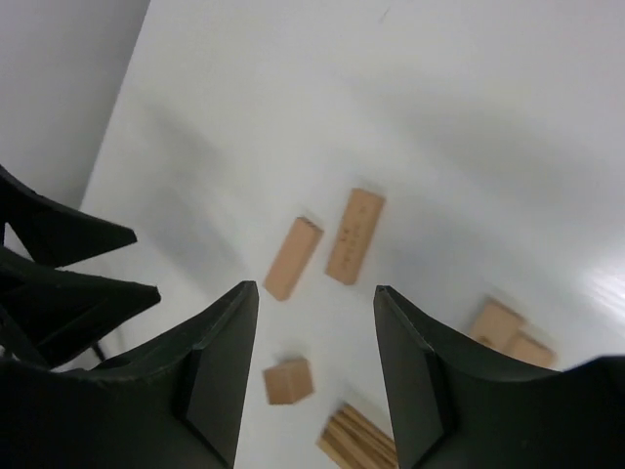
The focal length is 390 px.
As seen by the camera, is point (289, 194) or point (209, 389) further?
point (289, 194)

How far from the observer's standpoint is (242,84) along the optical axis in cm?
39.7

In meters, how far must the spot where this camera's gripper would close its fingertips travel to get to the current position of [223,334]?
0.057

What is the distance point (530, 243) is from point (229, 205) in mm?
283

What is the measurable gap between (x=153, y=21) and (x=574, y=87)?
0.487 meters

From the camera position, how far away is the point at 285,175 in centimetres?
36.3

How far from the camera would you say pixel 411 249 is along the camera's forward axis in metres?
0.294

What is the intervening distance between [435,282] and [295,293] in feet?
0.428

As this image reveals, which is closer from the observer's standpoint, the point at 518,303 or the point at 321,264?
the point at 518,303

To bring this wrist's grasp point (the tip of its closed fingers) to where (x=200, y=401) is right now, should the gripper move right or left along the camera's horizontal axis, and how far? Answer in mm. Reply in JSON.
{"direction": "left", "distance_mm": 22}

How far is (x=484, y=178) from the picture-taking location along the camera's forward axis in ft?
0.871

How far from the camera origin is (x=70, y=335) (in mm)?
249

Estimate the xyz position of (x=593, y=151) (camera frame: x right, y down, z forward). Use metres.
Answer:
(0.166, -0.053, 0.231)

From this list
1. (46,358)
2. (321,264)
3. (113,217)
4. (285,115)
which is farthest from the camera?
(113,217)

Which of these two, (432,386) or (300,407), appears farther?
(300,407)

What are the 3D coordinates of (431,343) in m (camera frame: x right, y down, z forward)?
(0.025, 0.024, 0.087)

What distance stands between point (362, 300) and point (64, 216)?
0.247 meters

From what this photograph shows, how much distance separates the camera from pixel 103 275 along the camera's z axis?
54.8cm

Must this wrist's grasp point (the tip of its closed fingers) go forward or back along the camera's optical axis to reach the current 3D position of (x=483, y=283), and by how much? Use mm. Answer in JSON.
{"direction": "forward", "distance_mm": 116}

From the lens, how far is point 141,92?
0.501 m

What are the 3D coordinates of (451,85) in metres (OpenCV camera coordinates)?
(0.096, -0.112, 0.278)

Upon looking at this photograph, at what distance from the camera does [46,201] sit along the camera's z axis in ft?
0.954

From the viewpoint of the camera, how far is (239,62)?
0.400m

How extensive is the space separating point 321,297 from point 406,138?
15.1cm

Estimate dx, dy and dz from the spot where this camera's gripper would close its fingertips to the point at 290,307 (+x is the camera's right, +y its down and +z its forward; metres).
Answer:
(-0.024, 0.042, 0.210)

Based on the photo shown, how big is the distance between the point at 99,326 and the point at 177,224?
0.209m

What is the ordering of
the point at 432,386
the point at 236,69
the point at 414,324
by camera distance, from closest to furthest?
the point at 432,386 → the point at 414,324 → the point at 236,69
